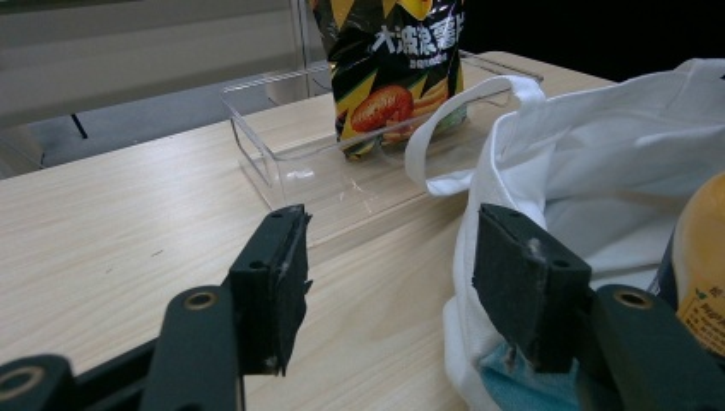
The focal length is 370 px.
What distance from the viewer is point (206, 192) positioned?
344 millimetres

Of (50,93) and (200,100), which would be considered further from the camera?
(200,100)

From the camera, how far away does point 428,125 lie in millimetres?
222

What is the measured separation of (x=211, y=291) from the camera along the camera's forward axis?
7.1 centimetres

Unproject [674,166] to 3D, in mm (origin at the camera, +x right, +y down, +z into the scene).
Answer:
(217, -27, 255)

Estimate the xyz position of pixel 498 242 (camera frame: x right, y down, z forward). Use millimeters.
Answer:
(33, 9, 89)

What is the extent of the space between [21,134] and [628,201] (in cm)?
214.6

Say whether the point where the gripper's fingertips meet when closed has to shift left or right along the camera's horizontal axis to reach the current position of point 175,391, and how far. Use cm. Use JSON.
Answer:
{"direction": "left", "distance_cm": 3.4}

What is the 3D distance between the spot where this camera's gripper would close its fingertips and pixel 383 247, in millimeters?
172

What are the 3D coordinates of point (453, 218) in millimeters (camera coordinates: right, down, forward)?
(76, 11, 310)

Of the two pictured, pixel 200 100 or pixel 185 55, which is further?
pixel 200 100

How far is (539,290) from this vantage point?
0.073 m

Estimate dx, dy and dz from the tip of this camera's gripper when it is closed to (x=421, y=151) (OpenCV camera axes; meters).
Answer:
(0.028, -0.041, 0.120)

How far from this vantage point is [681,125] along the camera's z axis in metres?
0.262

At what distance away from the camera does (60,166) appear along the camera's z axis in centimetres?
38.8

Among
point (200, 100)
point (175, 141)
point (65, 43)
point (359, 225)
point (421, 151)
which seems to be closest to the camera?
point (421, 151)

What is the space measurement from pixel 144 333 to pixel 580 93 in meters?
0.292

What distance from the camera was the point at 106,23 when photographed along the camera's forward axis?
4.033ft

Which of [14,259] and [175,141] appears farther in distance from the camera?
[175,141]

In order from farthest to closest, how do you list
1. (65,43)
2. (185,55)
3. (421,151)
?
(185,55) → (65,43) → (421,151)

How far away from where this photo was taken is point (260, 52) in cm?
154.9

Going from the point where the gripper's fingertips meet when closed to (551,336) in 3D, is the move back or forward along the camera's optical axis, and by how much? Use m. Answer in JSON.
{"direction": "back", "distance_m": 0.040}

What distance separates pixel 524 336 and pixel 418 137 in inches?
6.62

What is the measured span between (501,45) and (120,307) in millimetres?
1306

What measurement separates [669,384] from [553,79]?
59.4 cm

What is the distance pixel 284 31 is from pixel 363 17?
1.434 meters

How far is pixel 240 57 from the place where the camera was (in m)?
1.516
